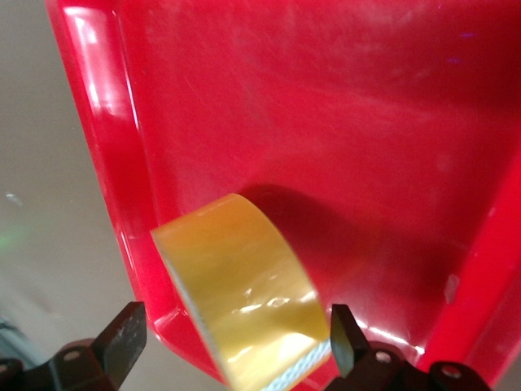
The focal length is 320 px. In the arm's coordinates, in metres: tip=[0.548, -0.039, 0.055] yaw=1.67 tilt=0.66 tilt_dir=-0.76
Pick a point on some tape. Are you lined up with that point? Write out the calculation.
Tape: pixel (244, 285)
Going straight down, the gripper lands at: (241, 311)
Gap right in the picture ≈ 0.007 m
Gap up in the picture ≈ 0.027 m
Picture right, in the arm's axes = (cos(yaw), sin(yaw)) = (cos(1.67), sin(1.67)) = (-0.099, 0.995)
Picture up, in the arm's axes = (-sin(yaw), cos(yaw)) = (-0.995, -0.099)
Move = gap right × picture right + gap up × picture up = 0.007 × (-0.099, 0.995) + 0.027 × (-0.995, -0.099) = (-0.028, 0.004) m
New position = tip + move = (0.548, -0.039) + (-0.028, 0.004) = (0.520, -0.035) m
Length of the move = √((-0.028)² + 0.004²) = 0.028 m
Lined up (within 0.02 m)? 0.028 ≥ 0.02, so no
